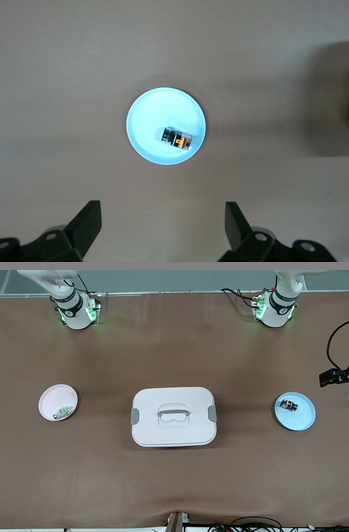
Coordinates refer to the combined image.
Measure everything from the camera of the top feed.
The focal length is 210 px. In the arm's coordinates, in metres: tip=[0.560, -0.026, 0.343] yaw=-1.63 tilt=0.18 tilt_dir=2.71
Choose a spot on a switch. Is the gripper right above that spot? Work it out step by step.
Switch: at (177, 138)
Spot straight below the gripper: (181, 122)
Offset right in the image ≈ -0.007 m
Offset up in the image ≈ -0.028 m
Image right, in the arm's axes = (cos(yaw), sin(yaw)) = (cos(-1.63), sin(-1.63)) = (-0.059, -0.998)
Image up, in the arm's axes = (-sin(yaw), cos(yaw)) = (0.998, -0.059)
Move = offset right × image right + offset up × image up = -0.007 × (-0.059, -0.998) + (-0.028) × (0.998, -0.059) = (-0.028, 0.009) m
New position = tip + move = (0.560, -0.026) + (-0.028, 0.009) = (0.532, -0.017) m
Distance to move = √((-0.028)² + 0.009²) = 0.029 m
Lined up (within 0.02 m)? 0.029 ≥ 0.02, so no
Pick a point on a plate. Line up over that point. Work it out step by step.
Plate: at (147, 117)
Spot straight below the gripper: (181, 122)
Offset right in the image ≈ -0.079 m
Offset up in the image ≈ 0.013 m
Image right, in the arm's axes = (cos(yaw), sin(yaw)) = (cos(-1.63), sin(-1.63)) = (-0.059, -0.998)
Image up, in the arm's axes = (-sin(yaw), cos(yaw)) = (0.998, -0.059)
Move = offset right × image right + offset up × image up = -0.079 × (-0.059, -0.998) + 0.013 × (0.998, -0.059) = (0.018, 0.078) m
New position = tip + move = (0.560, -0.026) + (0.018, 0.078) = (0.578, 0.052) m
Distance to move = √(0.018² + 0.078²) = 0.080 m
Lined up already (within 0.02 m)? 0.080 ≥ 0.02, so no
